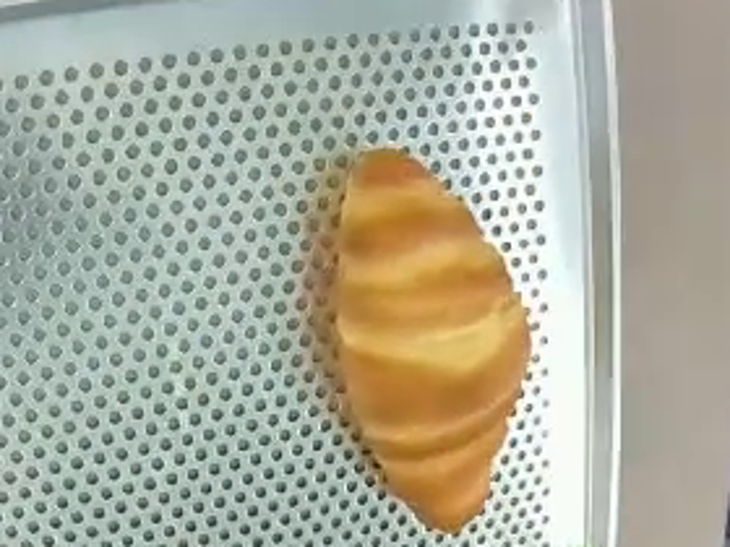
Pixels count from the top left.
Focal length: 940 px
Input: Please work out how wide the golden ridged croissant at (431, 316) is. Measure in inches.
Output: 2.6
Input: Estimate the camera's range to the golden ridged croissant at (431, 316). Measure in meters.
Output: 0.304
